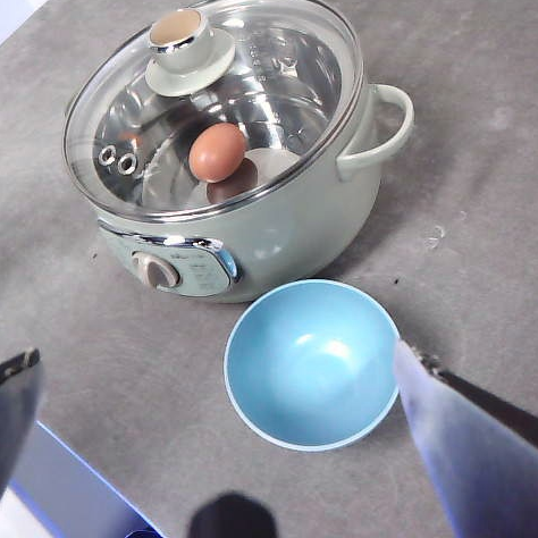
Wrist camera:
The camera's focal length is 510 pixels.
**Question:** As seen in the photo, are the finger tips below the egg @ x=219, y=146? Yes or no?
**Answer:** Yes.

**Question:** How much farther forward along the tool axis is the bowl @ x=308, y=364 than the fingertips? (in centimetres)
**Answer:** 22 cm.

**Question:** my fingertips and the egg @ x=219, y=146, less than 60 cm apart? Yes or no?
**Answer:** yes

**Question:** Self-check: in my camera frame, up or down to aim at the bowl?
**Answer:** Looks like down.

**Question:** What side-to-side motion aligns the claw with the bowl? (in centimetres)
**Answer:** For the bowl: 6 cm to the right.

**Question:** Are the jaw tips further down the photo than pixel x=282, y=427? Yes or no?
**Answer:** No.

